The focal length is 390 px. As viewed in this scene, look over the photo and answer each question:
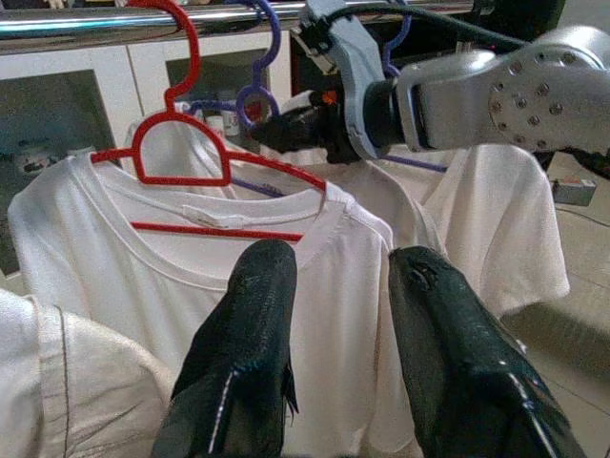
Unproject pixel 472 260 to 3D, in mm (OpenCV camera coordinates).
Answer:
(219, 42, 518)

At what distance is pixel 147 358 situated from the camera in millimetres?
181

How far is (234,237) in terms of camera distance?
0.315 m

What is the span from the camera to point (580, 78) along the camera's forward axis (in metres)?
0.195

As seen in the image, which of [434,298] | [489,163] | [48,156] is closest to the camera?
[434,298]

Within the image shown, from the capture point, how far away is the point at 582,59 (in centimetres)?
19.2

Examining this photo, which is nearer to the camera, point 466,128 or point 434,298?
point 434,298

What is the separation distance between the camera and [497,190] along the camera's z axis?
481 millimetres

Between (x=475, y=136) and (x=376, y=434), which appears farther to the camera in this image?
(x=376, y=434)

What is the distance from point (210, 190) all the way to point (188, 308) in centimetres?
11.0

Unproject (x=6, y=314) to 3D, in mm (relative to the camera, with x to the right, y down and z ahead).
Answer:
(-120, 34, 153)

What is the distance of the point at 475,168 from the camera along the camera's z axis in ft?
1.498

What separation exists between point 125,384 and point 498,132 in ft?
0.818

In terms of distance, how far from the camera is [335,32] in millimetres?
256

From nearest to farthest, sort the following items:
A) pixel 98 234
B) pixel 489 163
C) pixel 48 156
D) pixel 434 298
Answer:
pixel 434 298
pixel 98 234
pixel 489 163
pixel 48 156

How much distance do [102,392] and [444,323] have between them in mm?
170

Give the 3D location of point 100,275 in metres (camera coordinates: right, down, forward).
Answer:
(-0.179, 0.040, 0.332)

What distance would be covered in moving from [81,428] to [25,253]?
209 mm

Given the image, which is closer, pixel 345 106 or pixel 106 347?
pixel 106 347

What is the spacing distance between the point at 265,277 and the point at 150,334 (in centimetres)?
32.2

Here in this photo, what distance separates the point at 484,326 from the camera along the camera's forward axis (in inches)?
2.60

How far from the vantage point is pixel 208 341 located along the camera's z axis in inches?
2.59

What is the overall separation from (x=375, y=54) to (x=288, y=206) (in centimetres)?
12.8
